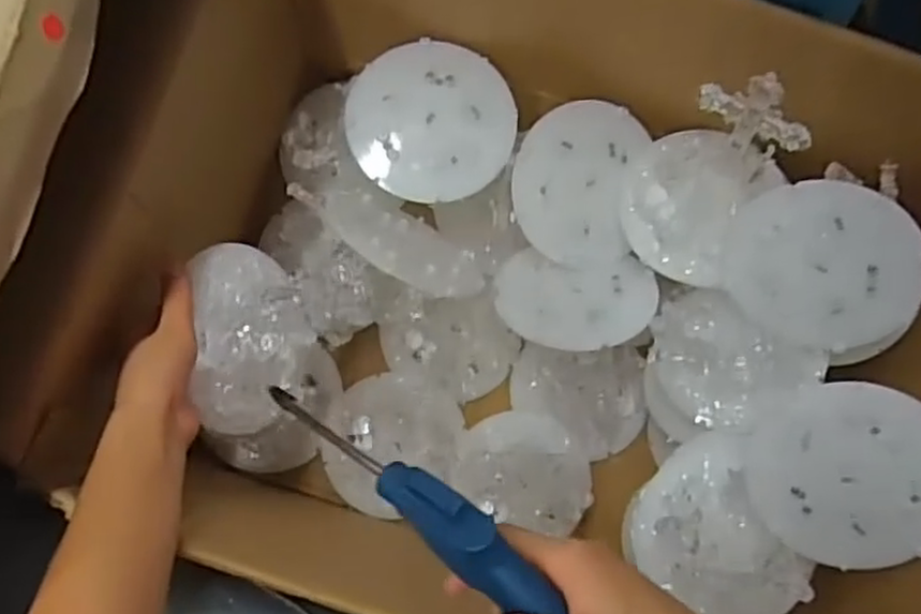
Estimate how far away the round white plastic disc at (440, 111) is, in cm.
60.5
